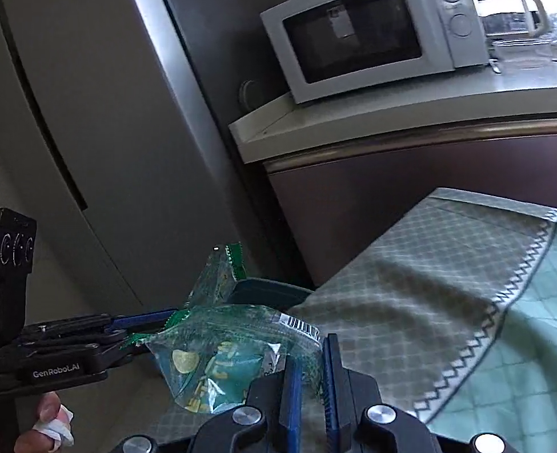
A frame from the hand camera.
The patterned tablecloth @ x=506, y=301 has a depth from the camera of 213 millimetres.
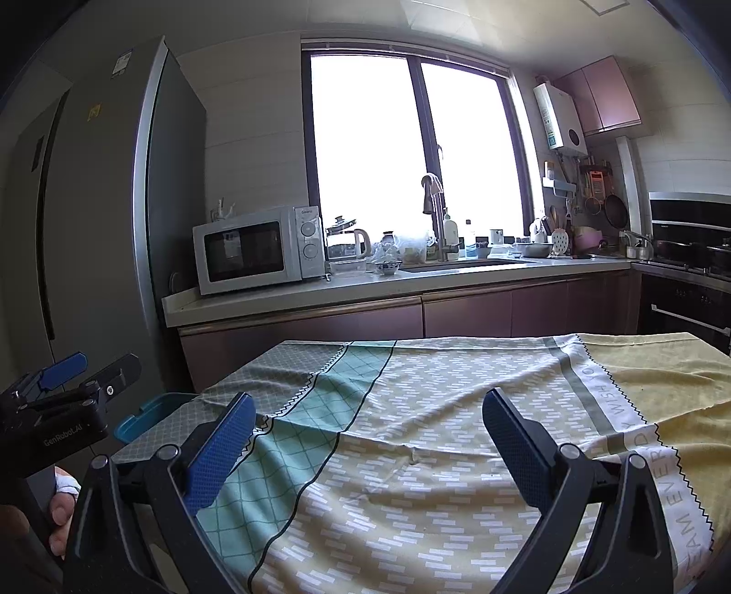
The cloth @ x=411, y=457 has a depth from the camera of 231 millimetres.
